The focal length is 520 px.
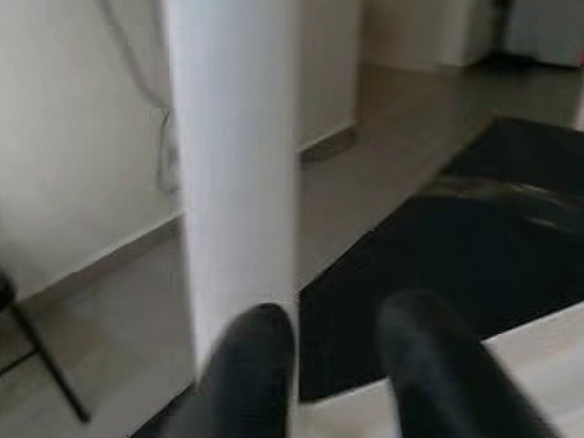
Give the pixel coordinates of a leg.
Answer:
[230, 136]

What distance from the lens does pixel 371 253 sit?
0.424m

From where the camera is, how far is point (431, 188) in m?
0.526

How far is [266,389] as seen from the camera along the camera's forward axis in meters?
0.078

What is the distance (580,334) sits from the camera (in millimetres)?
315

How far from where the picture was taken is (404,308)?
89 mm

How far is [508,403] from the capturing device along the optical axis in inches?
2.61
